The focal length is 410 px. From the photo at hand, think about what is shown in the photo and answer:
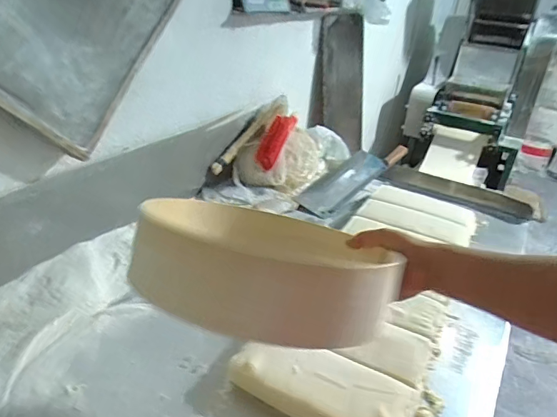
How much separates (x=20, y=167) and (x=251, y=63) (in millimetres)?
668

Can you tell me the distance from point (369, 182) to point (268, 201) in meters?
0.313

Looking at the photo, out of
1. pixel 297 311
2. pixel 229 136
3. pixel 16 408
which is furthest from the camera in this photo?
pixel 229 136

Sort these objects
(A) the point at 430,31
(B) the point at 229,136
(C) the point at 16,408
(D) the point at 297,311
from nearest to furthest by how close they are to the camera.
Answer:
(D) the point at 297,311
(C) the point at 16,408
(B) the point at 229,136
(A) the point at 430,31

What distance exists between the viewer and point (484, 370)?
26.52 inches

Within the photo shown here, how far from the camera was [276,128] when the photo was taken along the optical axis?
3.870 ft

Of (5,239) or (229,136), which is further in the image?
(229,136)

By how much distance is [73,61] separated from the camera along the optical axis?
0.670 meters

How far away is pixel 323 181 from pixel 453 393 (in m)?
0.670

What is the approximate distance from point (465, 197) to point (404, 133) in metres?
0.978

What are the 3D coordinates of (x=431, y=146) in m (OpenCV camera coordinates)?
(0.721, -0.291, 1.950)

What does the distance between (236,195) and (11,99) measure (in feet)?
1.869

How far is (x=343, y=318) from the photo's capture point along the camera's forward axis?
0.358m

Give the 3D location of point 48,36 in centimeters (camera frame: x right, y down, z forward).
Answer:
(-34.9, -26.1, 62.9)

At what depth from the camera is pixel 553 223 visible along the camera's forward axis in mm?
2302

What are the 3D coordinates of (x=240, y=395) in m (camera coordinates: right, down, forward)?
(-0.056, 0.273, 0.603)

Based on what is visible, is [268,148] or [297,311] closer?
[297,311]

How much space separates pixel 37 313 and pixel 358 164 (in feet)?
2.847

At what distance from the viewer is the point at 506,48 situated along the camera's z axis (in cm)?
200.0

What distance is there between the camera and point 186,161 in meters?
1.035

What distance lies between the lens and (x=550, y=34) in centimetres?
201.6

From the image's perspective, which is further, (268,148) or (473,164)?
(473,164)

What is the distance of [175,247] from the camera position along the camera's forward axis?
13.87 inches
